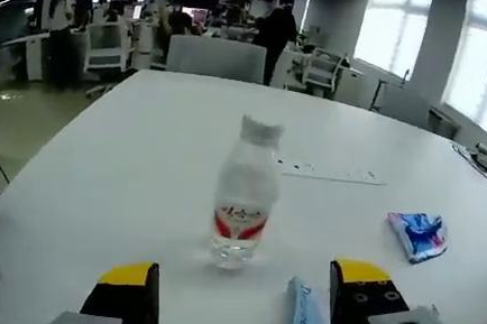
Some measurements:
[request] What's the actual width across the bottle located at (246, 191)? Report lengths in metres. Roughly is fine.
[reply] 0.05 m
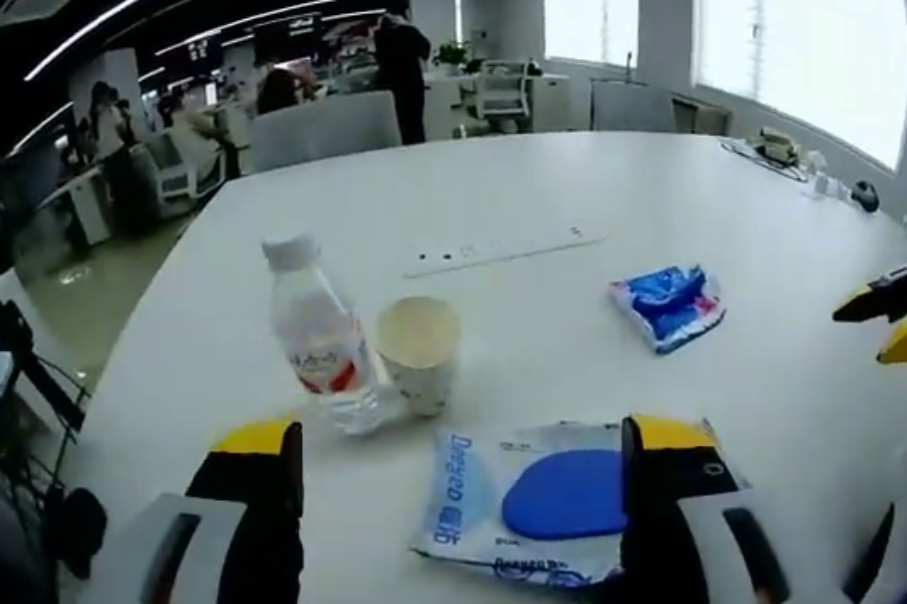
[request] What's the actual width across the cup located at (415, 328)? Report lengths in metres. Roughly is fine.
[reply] 0.05 m
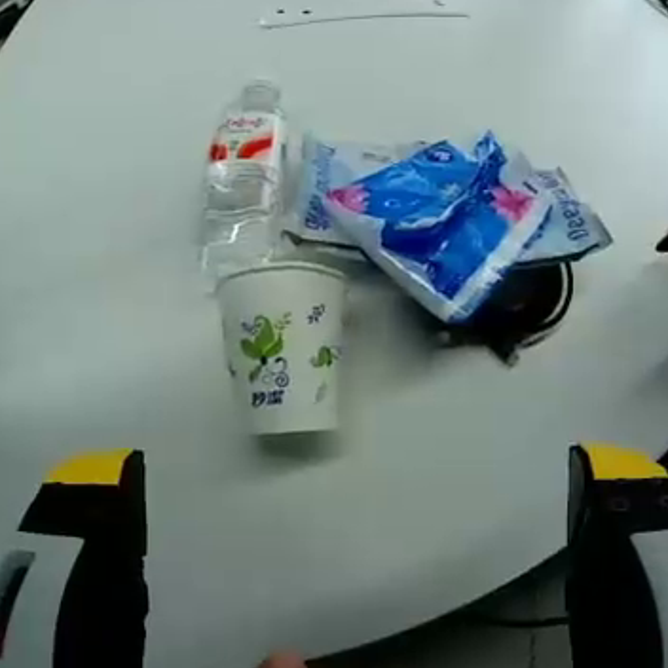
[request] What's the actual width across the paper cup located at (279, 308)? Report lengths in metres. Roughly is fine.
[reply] 0.06 m
